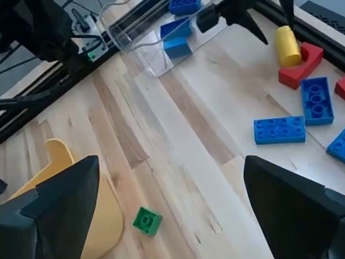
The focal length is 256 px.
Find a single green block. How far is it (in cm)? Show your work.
Pixel: (145, 218)
Endpoints: (136, 216), (159, 227)
Span in the image = sqrt((159 - 136)**2 + (227 - 216)**2) = 25 px
Actual span ~ 3.8 cm
Distance = focal length * actual span / span in the image = 256 * 3.8 / 25 = 38.9 cm
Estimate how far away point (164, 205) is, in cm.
40.4
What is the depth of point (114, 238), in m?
0.41
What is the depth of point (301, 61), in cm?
38.6
